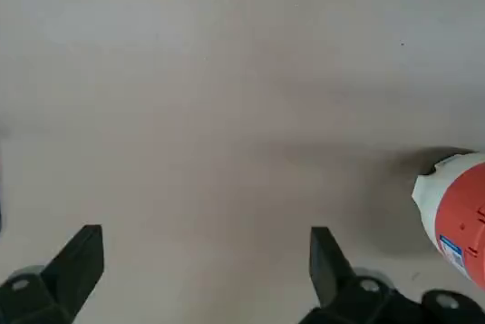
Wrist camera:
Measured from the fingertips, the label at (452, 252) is 44.5 centimetres away.
